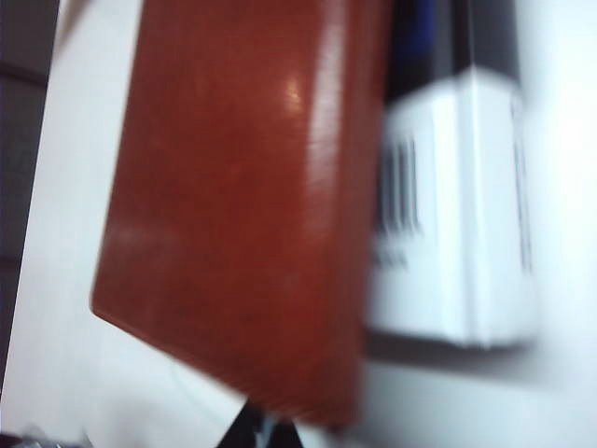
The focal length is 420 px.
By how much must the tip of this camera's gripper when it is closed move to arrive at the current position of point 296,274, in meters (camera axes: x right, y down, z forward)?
(0.007, -0.025, -0.001)

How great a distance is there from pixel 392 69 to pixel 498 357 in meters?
0.077

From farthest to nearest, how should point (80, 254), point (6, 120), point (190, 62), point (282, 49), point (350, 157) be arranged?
point (6, 120), point (80, 254), point (190, 62), point (282, 49), point (350, 157)

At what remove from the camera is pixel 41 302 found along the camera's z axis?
1.896 feet

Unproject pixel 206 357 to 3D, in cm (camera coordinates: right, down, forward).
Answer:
(-2.6, 3.7, 11.5)

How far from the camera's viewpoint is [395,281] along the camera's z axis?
0.334 feet

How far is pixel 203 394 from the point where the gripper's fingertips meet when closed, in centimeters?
13.5

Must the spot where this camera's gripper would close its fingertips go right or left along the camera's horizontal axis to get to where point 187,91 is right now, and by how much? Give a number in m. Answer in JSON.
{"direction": "left", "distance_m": 0.032}

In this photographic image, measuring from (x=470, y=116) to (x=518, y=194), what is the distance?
2.3 cm

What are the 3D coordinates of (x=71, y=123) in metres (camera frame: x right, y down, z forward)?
(-0.317, -0.135, 0.582)

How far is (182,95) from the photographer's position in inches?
6.02

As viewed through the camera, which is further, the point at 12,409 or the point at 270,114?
the point at 12,409

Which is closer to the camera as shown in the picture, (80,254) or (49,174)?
(80,254)

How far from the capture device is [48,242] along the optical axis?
23.35 inches

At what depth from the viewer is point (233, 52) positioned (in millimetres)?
129

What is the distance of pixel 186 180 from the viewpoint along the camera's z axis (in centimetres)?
14.0

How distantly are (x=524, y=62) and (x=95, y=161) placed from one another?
43.3 cm

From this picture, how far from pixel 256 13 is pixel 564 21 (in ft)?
0.263

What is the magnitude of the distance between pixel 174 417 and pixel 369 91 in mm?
214

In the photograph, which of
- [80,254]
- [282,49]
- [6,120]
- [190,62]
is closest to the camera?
[282,49]

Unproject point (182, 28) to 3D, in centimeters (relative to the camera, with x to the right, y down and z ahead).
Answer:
(-4.6, -7.3, 16.1)

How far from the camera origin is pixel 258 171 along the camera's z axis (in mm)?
111

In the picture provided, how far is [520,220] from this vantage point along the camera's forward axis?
0.100 m

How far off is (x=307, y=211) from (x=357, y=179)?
0.013 metres

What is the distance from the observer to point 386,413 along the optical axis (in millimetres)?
129

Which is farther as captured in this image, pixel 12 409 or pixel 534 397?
pixel 12 409

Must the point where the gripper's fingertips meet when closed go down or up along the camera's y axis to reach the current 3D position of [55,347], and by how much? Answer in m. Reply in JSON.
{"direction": "down", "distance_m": 0.102}
